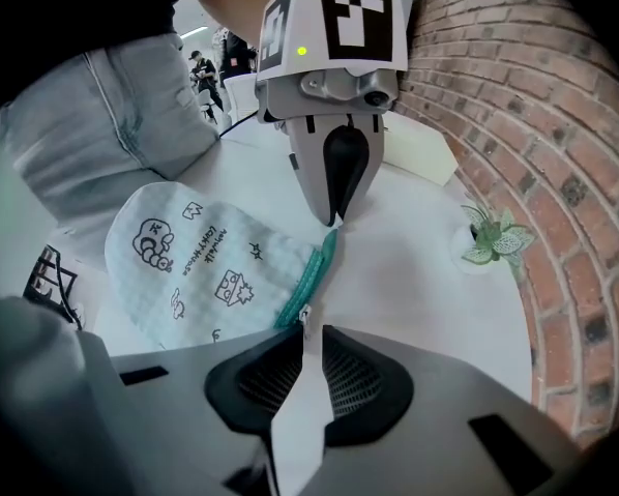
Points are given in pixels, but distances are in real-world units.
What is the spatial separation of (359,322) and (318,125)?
0.514ft

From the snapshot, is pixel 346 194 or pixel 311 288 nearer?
pixel 311 288

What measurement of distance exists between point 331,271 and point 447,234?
0.18m

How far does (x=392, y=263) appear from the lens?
14.9cm

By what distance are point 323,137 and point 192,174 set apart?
0.25m

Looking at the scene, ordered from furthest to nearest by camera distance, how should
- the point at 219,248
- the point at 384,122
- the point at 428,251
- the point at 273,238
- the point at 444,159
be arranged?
the point at 384,122, the point at 444,159, the point at 428,251, the point at 273,238, the point at 219,248

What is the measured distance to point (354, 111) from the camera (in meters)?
0.10

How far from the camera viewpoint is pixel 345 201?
14.7 cm

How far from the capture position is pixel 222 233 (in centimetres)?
11.7

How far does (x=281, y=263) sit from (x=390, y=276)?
10.5cm

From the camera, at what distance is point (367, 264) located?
14.7cm

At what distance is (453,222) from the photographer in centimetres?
19.5

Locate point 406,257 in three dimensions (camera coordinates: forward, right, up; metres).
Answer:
(0.154, 0.105, -0.010)

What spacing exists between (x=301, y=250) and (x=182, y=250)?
9.7 centimetres

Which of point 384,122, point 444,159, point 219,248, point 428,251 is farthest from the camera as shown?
point 384,122

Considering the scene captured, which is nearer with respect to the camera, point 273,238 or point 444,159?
point 273,238

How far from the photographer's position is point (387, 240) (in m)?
0.17

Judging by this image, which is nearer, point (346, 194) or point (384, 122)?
point (346, 194)

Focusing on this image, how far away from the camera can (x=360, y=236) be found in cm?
16.5

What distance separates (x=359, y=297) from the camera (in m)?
0.13

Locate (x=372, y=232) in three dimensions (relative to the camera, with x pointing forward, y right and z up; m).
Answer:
(0.170, 0.071, 0.018)

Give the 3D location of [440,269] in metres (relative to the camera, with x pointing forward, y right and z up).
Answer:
(0.148, 0.150, -0.025)

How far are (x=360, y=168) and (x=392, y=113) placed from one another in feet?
1.27
